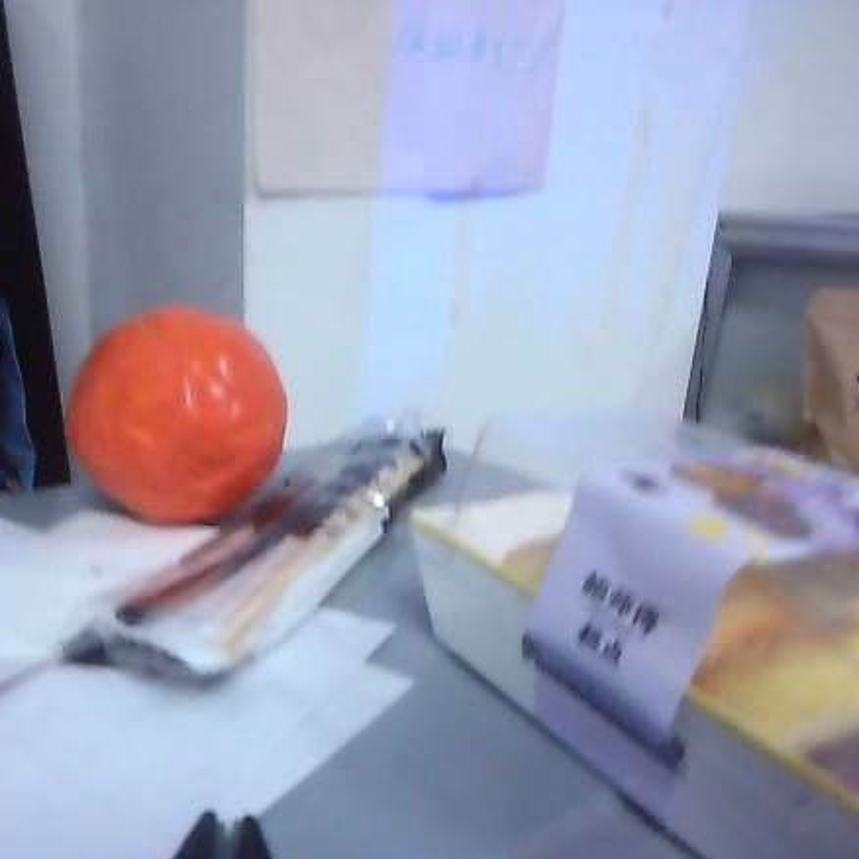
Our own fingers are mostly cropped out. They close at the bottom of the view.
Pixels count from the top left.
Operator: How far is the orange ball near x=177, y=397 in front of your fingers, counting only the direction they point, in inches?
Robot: about 7.7 in
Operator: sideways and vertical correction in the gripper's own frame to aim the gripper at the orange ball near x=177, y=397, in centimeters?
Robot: 3.7 cm left, 3.7 cm down
